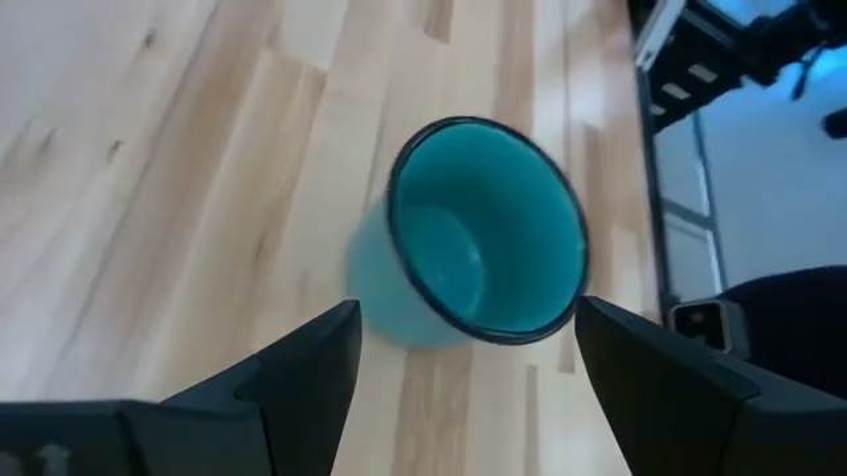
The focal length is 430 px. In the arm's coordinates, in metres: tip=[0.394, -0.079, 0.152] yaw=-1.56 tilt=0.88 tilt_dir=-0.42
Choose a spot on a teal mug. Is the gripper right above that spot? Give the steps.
Teal mug: pixel (469, 249)
Where the gripper would land: (322, 381)
Offset right in the image ≈ 0.090 m
Offset up in the image ≈ 0.090 m
Image right, in the arm's axes = (cos(yaw), sin(yaw)) = (cos(-1.56), sin(-1.56)) = (0.011, -1.000)
Image up, in the arm's axes = (-sin(yaw), cos(yaw)) = (1.000, 0.011)
Move = offset right × image right + offset up × image up = 0.090 × (0.011, -1.000) + 0.090 × (1.000, 0.011) = (0.091, -0.089) m
Target = tip + move = (0.394, -0.079) + (0.091, -0.089) = (0.485, -0.168) m
Length of the move = √(0.091² + (-0.089)²) = 0.127 m
Lined up (within 0.02 m)? 0.127 ≥ 0.02, so no
